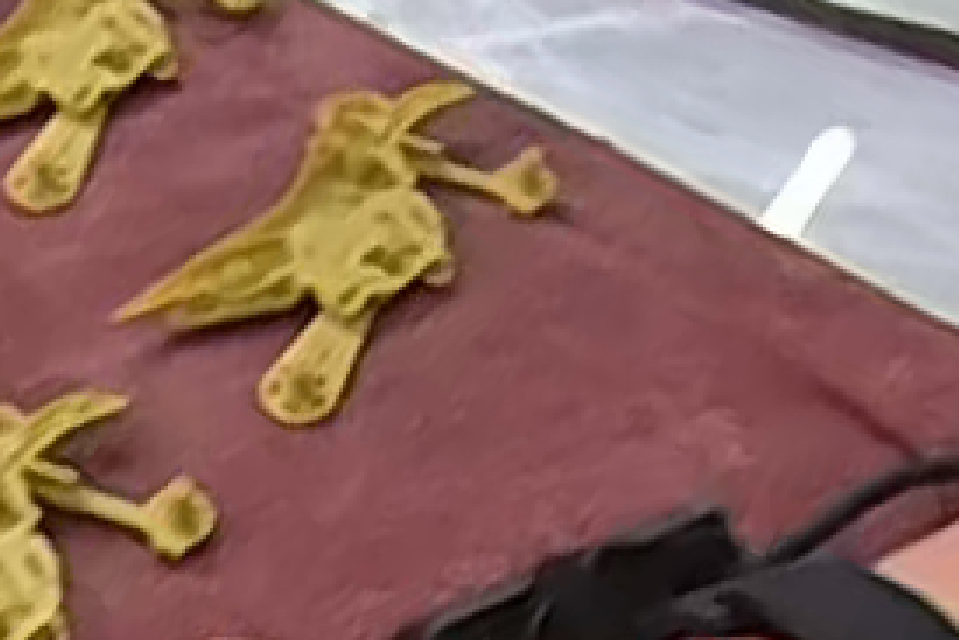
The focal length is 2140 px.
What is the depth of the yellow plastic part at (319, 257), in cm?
49.9
